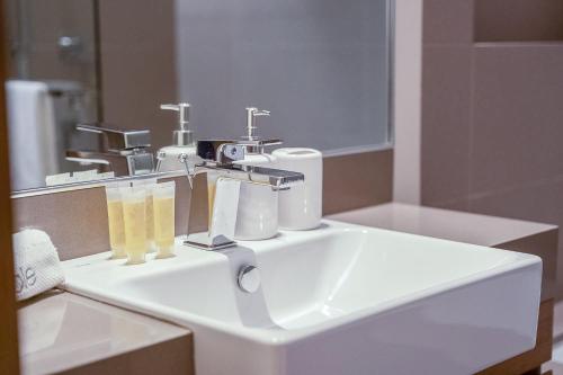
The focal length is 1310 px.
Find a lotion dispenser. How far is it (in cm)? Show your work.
Position in the image: (256, 195)
Edge pixels: (255, 107), (257, 239)
Size in the image = √((257 − 255)² + (239 − 107)²) = 132 px
Real size ≈ 17.7 cm
Depth = focal length × real size / size in the image = 1310 × 17.7 / 132 = 175.7 cm
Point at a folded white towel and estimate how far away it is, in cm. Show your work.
Position in the image: (35, 264)
Edge pixels: (32, 230), (37, 293)
Size in the image = √((37 − 32)² + (293 − 230)²) = 63 px
Real size ≈ 7.4 cm
Depth = focal length × real size / size in the image = 1310 × 7.4 / 63 = 153.9 cm
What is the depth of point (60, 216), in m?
1.645
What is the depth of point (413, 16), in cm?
208.8
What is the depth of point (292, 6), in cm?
195.2
